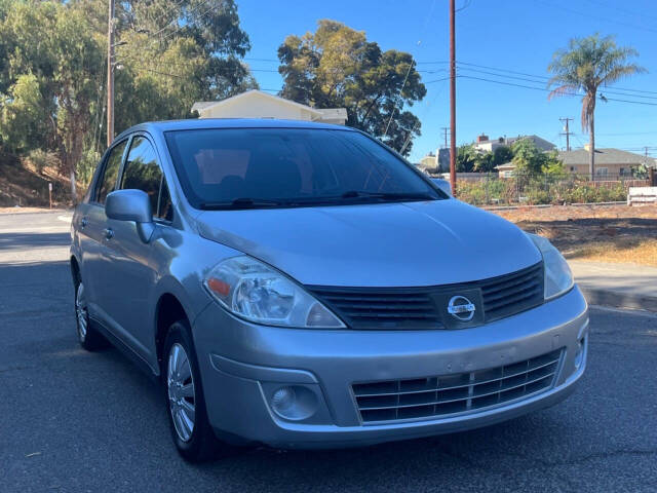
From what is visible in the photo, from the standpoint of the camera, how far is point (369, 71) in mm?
58500

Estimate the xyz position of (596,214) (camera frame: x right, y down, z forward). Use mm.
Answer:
(9352, -1127, 24297)

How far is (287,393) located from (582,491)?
140 centimetres

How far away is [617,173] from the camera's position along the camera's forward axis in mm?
75125

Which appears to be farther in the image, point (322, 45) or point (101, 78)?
point (322, 45)

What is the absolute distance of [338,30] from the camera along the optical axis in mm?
59875

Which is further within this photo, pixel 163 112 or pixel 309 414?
pixel 163 112

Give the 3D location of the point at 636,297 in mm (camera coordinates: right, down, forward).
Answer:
(3532, 582, 7984)

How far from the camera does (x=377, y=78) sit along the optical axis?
192 feet

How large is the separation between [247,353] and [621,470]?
1.88m

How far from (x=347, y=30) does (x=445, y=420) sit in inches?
2322

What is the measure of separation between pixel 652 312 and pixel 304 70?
180ft

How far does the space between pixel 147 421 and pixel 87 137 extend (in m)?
40.2

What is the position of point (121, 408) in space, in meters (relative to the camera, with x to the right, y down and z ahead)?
(-1.31, 1.03, 4.43)

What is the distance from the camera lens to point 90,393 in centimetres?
474

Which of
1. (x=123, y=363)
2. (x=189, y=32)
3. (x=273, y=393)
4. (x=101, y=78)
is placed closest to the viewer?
(x=273, y=393)

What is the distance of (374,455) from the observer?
11.4 feet

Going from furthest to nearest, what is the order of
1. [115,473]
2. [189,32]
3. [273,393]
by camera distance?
[189,32]
[115,473]
[273,393]

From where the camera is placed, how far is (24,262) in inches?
503

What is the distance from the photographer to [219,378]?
2980 mm

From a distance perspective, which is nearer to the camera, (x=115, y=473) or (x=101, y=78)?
(x=115, y=473)

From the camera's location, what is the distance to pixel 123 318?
4.41 metres

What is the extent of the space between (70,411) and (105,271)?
960 mm
